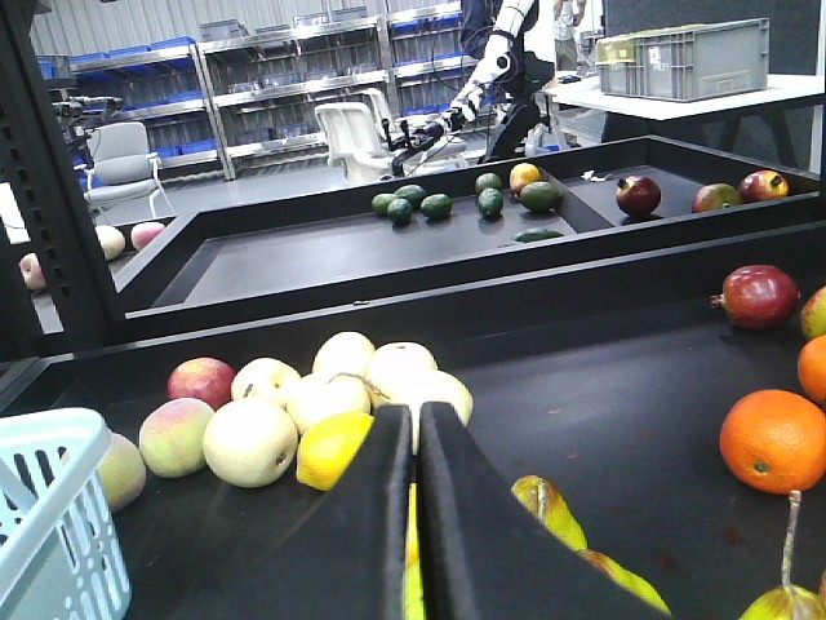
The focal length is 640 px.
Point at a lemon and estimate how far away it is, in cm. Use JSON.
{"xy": [331, 442], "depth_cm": 57.6}
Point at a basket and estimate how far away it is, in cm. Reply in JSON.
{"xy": [61, 561], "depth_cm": 40.9}
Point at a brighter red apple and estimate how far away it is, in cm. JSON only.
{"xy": [201, 377], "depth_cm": 72.6}
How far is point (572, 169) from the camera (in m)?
1.628
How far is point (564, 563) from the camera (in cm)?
6.9
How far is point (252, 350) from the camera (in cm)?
83.6
